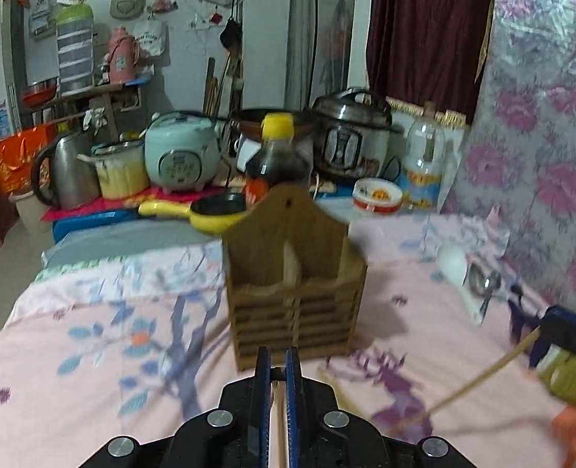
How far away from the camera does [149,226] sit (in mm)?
710

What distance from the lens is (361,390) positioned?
12.70 inches

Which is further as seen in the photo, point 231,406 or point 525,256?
point 525,256

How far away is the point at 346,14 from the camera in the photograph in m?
1.894

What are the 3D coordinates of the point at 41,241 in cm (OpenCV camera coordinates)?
(-143.2, -1.1, 145.5)

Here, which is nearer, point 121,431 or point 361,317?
point 121,431

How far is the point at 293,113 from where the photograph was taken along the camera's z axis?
3.111 feet

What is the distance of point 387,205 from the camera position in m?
0.696

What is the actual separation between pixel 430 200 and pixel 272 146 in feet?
1.858

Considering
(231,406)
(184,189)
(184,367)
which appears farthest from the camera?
(184,189)

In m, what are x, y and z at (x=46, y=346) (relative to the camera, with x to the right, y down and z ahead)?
(-0.348, 0.149, 0.341)

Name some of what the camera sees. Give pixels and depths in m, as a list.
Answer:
- pink floral bedsheet [80,391]: 0.286 m
- slatted wooden utensil holder [295,287]: 0.310 m

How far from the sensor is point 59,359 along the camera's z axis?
0.323 meters

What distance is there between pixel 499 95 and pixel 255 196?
0.611 meters

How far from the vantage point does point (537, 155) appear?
19.89 inches

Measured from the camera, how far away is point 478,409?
0.282 meters

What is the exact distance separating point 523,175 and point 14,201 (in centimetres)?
223.6

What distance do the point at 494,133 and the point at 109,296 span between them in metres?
0.844
